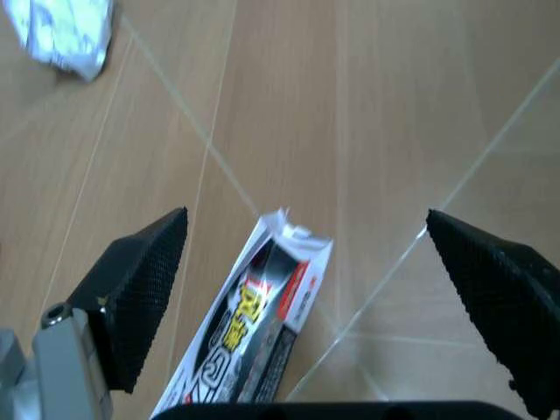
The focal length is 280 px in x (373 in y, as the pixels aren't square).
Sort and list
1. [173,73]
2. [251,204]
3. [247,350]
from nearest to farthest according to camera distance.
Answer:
[247,350] < [251,204] < [173,73]

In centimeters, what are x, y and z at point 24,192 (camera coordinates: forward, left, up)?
(32.5, 29.7, 1.6)

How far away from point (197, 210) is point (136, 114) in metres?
0.140

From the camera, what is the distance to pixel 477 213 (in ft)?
0.846

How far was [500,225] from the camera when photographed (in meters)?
0.252

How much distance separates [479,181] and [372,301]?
141 millimetres

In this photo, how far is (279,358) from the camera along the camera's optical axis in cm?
22.0

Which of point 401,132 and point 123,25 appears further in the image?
point 123,25

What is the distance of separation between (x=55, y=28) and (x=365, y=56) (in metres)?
0.379

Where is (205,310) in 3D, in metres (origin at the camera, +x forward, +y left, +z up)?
(0.256, 0.066, -0.068)

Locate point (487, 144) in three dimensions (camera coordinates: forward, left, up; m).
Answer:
(0.281, -0.213, 0.050)

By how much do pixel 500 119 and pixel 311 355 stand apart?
0.266 m

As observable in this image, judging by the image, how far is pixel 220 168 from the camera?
306 mm

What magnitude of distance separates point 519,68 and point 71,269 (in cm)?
50.9

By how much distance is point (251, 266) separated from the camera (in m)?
0.235

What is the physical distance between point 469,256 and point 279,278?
0.155m

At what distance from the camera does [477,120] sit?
0.292 m

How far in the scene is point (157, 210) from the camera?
0.975 feet

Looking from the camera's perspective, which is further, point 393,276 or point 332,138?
point 332,138

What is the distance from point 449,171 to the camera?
275 millimetres

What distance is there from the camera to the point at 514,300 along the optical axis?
78mm

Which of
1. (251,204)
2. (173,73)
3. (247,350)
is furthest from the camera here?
(173,73)

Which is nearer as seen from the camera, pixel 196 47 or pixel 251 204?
pixel 251 204
